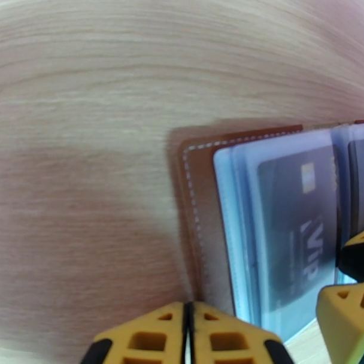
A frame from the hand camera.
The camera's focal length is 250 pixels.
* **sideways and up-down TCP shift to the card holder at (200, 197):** 0.4 cm right / 4.1 cm up
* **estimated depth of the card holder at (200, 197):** 8.8 cm
